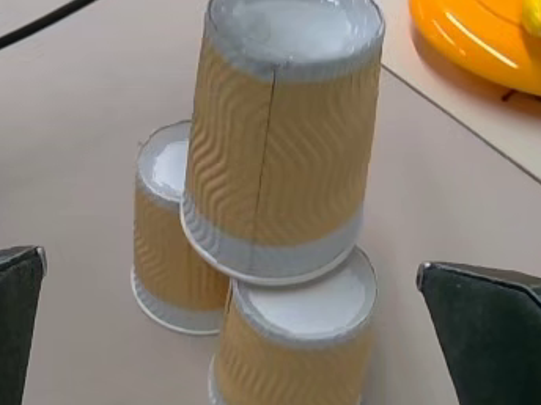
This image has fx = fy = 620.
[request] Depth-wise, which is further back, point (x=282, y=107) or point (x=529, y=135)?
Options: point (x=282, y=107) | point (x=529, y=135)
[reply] point (x=529, y=135)
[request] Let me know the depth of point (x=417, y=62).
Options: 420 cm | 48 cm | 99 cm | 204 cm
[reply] 48 cm
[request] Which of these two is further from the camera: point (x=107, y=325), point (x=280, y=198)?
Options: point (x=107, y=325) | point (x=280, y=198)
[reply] point (x=107, y=325)
